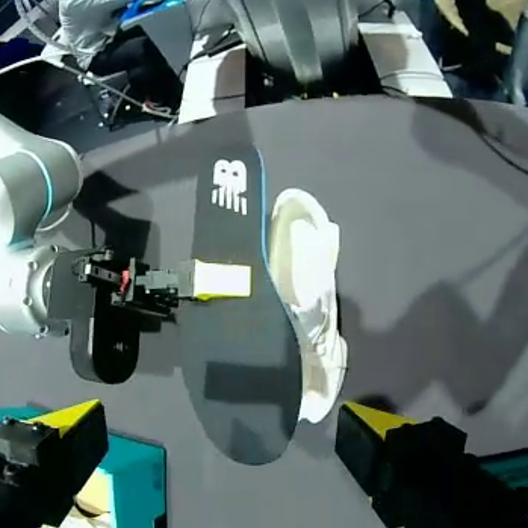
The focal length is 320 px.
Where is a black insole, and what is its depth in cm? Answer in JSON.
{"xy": [241, 354], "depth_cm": 22.4}
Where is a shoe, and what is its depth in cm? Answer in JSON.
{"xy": [304, 239], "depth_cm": 39.4}
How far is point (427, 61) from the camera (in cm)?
64.5
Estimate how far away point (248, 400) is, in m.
0.216
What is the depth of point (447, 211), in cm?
39.7
